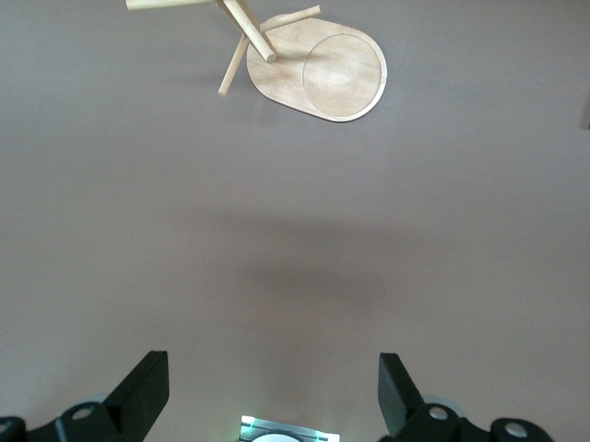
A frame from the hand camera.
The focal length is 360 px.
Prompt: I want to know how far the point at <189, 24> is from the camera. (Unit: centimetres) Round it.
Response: Approximately 56 centimetres

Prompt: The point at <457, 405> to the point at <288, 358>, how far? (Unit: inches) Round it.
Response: Approximately 13 inches

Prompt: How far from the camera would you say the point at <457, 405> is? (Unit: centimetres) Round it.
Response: Approximately 66 centimetres

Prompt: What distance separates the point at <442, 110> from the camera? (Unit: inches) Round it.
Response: Approximately 21 inches

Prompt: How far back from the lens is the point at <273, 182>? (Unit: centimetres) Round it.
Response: Approximately 60 centimetres

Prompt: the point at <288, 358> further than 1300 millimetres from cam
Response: No

